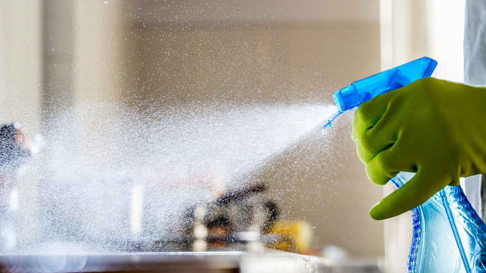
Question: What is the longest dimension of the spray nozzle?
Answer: Roughly 10.5 cm.

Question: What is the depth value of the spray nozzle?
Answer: Roughly 38.0 cm.

